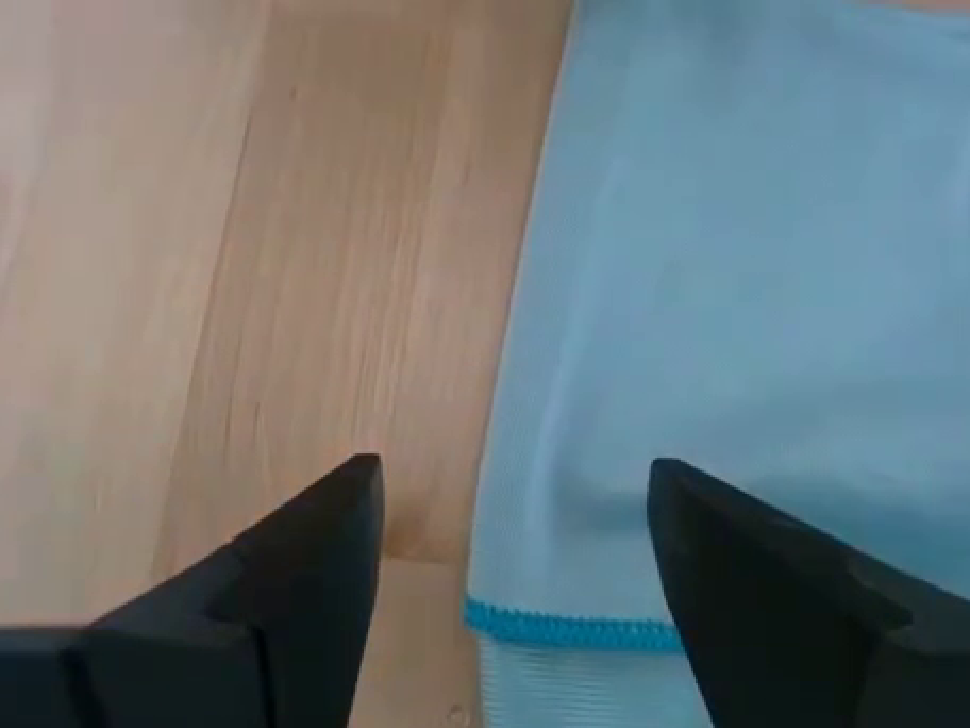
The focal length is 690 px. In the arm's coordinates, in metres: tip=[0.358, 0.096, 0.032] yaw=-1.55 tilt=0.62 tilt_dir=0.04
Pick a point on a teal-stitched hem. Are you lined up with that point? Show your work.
Teal-stitched hem: pixel (513, 626)
Spot straight below the gripper: (507, 521)
Offset right in the image ~ 0.001 m
Offset up in the image ~ -0.022 m
Image right, in the arm's axes = (cos(yaw), sin(yaw)) = (cos(-1.55), sin(-1.55)) = (0.021, -1.000)
Image up, in the arm's axes = (-sin(yaw), cos(yaw)) = (1.000, 0.021)
Move = offset right * image right + offset up * image up = 0.001 * (0.021, -1.000) + (-0.022) * (1.000, 0.021) = (-0.022, -0.001) m
Goal = tip + move = (0.358, 0.096) + (-0.022, -0.001) = (0.336, 0.095) m
Length of the move = sqrt((-0.022)**2 + (-0.001)**2) = 0.022 m
Lined up (within 0.02 m)? 0.022 >= 0.02, so no
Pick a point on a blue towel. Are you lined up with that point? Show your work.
Blue towel: pixel (826, 309)
Spot straight below the gripper: (507, 521)
Offset right in the image ~ 0.074 m
Offset up in the image ~ 0.047 m
Image right, in the arm's axes = (cos(yaw), sin(yaw)) = (cos(-1.55), sin(-1.55)) = (0.021, -1.000)
Image up, in the arm's axes = (-sin(yaw), cos(yaw)) = (1.000, 0.021)
Move = offset right * image right + offset up * image up = 0.074 * (0.021, -1.000) + 0.047 * (1.000, 0.021) = (0.049, -0.073) m
Goal = tip + move = (0.358, 0.096) + (0.049, -0.073) = (0.407, 0.023) m
Length of the move = sqrt(0.049**2 + (-0.073)**2) = 0.088 m
Lined up (within 0.02 m)? 0.088 >= 0.02, so no
